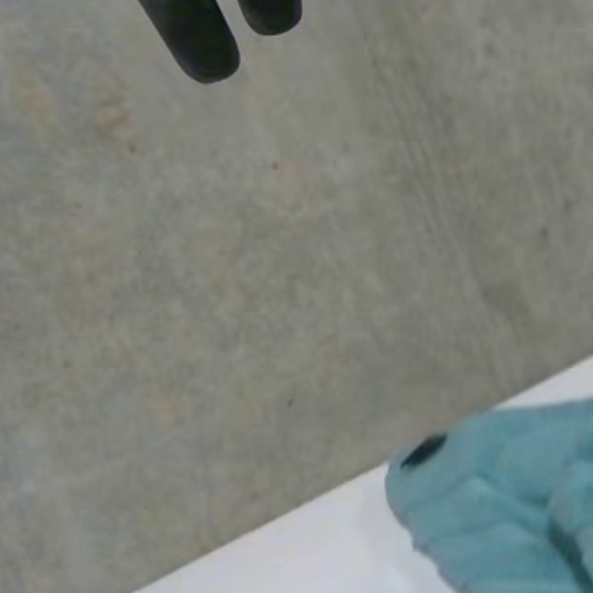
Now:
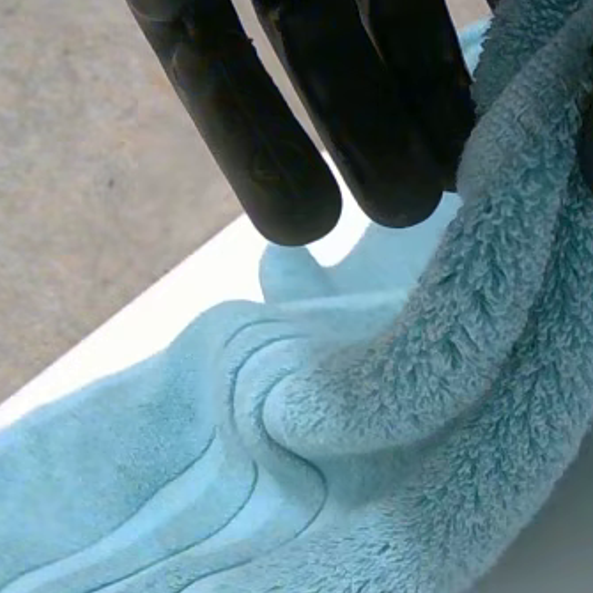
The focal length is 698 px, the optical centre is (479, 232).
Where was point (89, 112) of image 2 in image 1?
[295, 333]
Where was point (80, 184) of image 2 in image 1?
[265, 398]
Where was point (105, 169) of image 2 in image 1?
[290, 388]
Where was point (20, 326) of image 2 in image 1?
[164, 523]
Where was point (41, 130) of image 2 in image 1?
[250, 341]
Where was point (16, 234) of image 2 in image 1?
[195, 433]
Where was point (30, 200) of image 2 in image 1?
[218, 404]
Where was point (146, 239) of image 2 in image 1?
[304, 462]
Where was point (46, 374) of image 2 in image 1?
[173, 581]
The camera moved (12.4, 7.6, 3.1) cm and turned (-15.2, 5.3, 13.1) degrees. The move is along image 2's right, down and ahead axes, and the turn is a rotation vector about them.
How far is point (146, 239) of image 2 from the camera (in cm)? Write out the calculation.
In image 1: (304, 462)
Lens distortion: small
Corrected for the turn = (304, 462) rotated by (15.2, -5.3, -13.1) degrees = (281, 313)
Parallax in x = 281 - 146 = 135 px
Pixels from centre = 281 - 479 = -198 px
Depth = (focal length * move right - pixels from centre * move ahead) / parallax = (698 * 12.4 - (-198) * 3.1) / 135 = (8655.2 - (-613.8)) / 135 = 9269 / 135 = 68.7 cm
